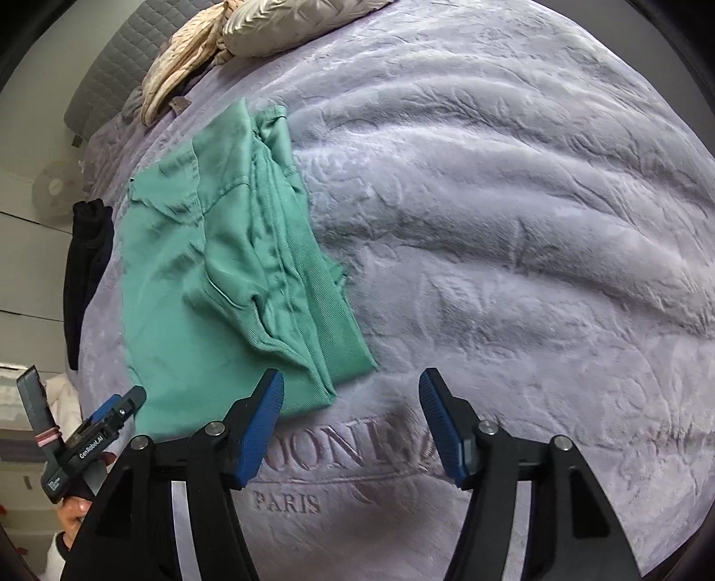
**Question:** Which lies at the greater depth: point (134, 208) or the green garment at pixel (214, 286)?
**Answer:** point (134, 208)

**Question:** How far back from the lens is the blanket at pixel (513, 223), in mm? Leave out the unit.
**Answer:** 114

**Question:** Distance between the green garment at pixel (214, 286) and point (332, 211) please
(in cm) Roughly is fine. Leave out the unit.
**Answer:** 9

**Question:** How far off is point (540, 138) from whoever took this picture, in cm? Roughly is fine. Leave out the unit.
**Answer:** 11

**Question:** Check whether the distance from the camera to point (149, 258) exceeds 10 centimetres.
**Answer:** Yes

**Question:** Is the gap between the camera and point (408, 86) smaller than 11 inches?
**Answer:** Yes

